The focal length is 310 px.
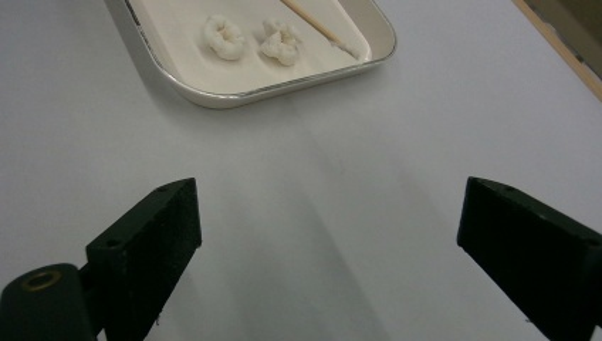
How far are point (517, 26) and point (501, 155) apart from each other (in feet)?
0.62

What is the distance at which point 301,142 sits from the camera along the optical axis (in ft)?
0.53

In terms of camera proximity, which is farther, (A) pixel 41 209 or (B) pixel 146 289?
(A) pixel 41 209

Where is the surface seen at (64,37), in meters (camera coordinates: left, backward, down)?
(0.109, -0.141, -0.061)

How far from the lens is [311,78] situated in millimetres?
157

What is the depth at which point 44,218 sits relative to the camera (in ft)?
0.36

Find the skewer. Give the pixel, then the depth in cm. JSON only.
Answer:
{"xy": [308, 17], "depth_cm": 20.1}

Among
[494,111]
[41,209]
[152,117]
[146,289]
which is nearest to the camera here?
[146,289]

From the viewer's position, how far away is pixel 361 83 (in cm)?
19.7

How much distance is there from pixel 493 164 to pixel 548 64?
0.585ft

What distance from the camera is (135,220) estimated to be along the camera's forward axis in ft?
0.22

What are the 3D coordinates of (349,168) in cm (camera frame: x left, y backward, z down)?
(-2.6, -16.5, -0.1)

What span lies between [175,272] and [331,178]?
9.6 centimetres

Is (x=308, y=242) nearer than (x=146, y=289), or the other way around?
(x=146, y=289)

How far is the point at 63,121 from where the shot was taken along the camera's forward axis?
125 millimetres

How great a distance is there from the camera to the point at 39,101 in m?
0.13

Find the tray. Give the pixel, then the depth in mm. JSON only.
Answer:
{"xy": [213, 97], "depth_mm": 134}

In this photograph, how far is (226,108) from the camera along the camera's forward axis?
15.4 centimetres
